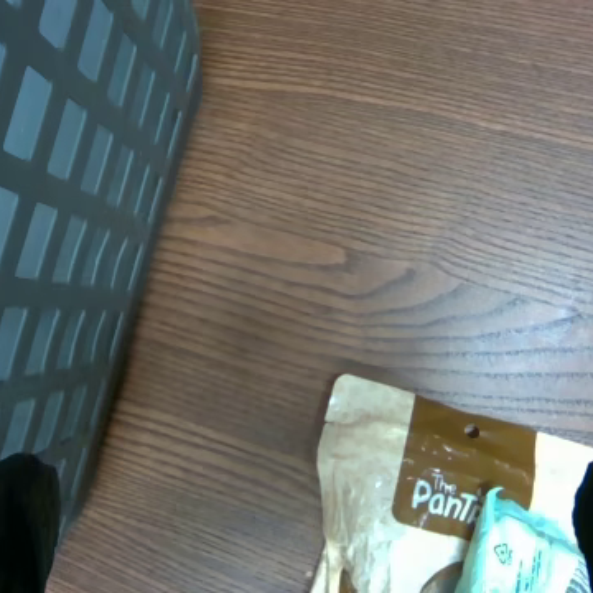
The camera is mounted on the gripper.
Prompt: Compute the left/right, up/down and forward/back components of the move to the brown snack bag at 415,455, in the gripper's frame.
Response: right 0.054 meters, down 0.119 meters, forward 0.138 meters

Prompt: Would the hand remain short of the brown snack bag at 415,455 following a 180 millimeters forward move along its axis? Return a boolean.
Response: false

